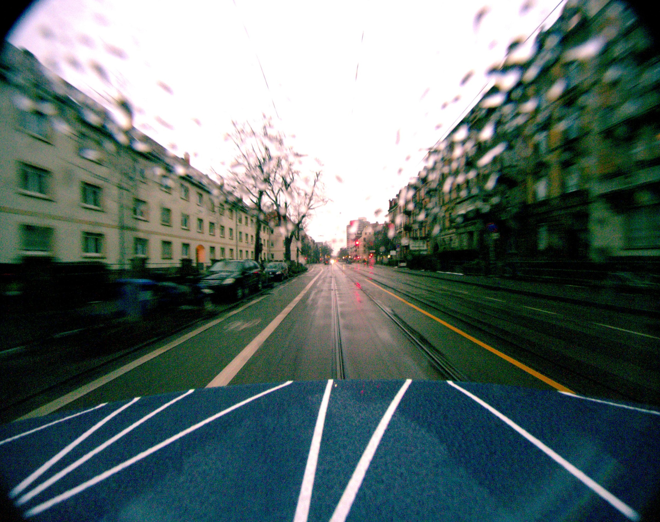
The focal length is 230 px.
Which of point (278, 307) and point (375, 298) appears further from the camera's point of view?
point (375, 298)

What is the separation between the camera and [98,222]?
14746 millimetres

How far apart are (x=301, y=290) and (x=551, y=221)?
66.0 ft

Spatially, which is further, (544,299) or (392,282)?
(392,282)

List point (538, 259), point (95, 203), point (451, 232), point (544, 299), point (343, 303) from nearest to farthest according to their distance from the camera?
point (343, 303)
point (544, 299)
point (538, 259)
point (95, 203)
point (451, 232)

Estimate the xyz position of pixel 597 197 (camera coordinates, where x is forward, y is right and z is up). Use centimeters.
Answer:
(1397, 1608, 399)

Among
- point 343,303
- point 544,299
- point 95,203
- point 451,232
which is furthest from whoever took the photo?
point 451,232

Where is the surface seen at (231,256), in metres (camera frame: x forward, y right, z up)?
(34.36, -14.76, 1.08)

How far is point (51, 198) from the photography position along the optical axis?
12.3 metres

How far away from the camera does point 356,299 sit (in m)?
9.34

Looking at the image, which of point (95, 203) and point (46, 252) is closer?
point (46, 252)

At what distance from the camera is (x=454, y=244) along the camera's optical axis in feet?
110

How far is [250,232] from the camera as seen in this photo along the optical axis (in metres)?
41.7

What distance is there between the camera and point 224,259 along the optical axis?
31.7 metres

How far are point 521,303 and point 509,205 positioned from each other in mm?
17085

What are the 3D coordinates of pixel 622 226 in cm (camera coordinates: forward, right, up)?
(1364, 1712, 216)

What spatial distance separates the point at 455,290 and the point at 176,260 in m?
23.5

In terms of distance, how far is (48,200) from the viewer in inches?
475

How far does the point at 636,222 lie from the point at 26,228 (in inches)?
1275

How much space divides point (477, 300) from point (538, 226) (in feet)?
54.3

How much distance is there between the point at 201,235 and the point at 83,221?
40.7 feet

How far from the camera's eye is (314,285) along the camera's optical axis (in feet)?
49.4

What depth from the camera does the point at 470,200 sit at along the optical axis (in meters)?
27.7
